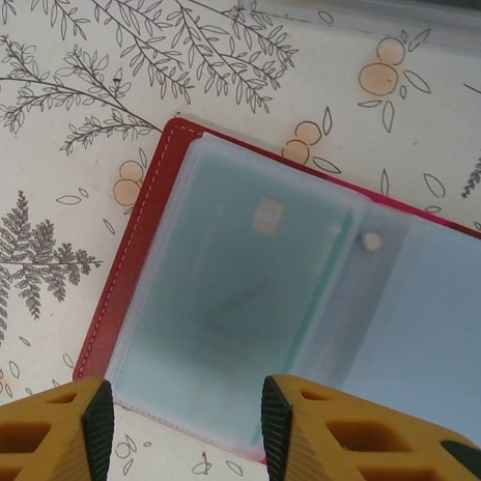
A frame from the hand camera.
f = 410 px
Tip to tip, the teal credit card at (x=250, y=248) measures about 10 cm.
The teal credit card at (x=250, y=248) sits 14 cm from the camera.
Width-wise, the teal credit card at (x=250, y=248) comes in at 6 cm.
